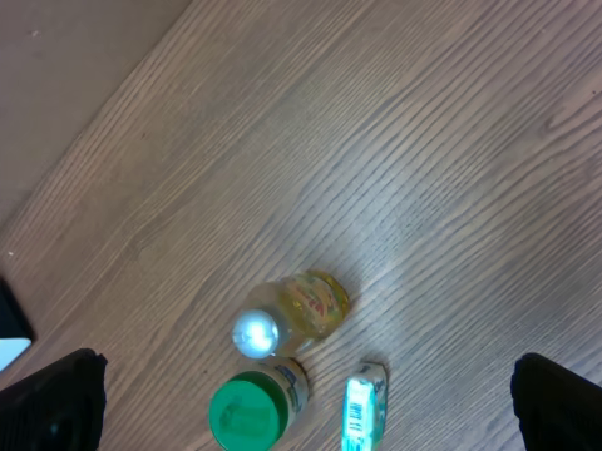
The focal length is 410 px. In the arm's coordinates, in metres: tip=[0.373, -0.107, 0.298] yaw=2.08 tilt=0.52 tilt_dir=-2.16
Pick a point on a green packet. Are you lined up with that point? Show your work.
Green packet: pixel (365, 392)
Where the gripper would land: (400, 271)
Error right in the picture: about -0.027 m
Error up in the picture: about -0.100 m
Picture right, in the arm's axes = (cos(yaw), sin(yaw)) = (cos(2.08), sin(2.08)) = (-0.487, 0.873)
Picture up, in the arm's axes = (-sin(yaw), cos(yaw)) = (-0.873, -0.487)
Move = error right * picture right + error up * picture up = -0.027 * (-0.487, 0.873) + (-0.100) * (-0.873, -0.487) = (0.100, 0.025) m
Target = tip + move = (0.373, -0.107) + (0.100, 0.025) = (0.473, -0.082) m
Length of the move = sqrt(0.100^2 + 0.025^2) = 0.103 m
Lined up (within 0.02 m)? 0.103 >= 0.02, so no
